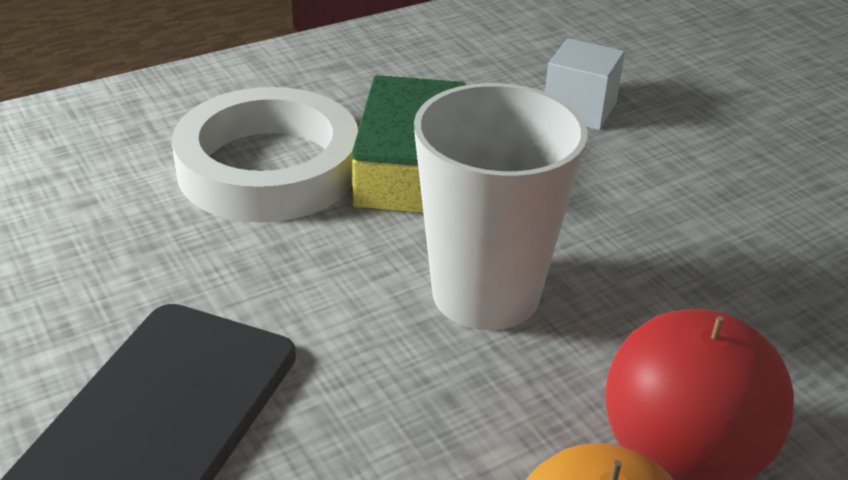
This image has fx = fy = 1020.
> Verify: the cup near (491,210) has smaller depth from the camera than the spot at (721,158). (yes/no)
yes
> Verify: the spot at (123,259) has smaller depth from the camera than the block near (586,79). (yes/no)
yes
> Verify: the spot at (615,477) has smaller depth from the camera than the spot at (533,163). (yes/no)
yes
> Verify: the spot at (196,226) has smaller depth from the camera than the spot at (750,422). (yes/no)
no
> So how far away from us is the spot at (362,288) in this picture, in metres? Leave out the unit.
0.517
